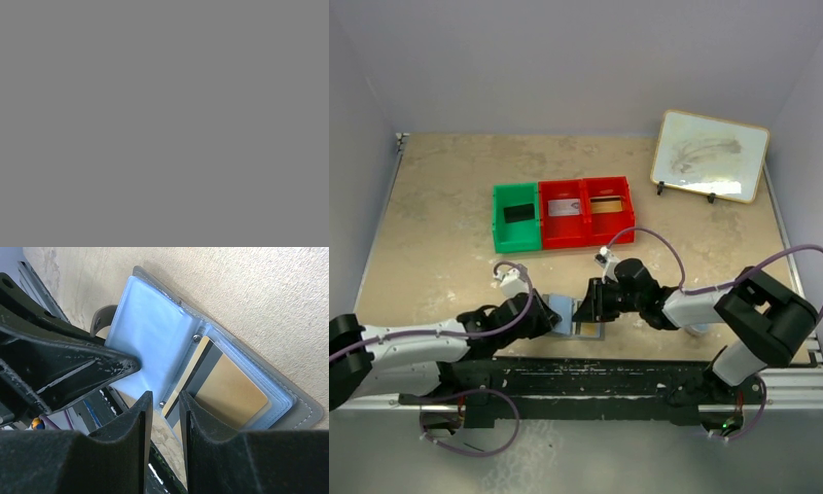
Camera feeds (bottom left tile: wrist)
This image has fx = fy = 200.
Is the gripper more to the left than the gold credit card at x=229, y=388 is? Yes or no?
Yes.
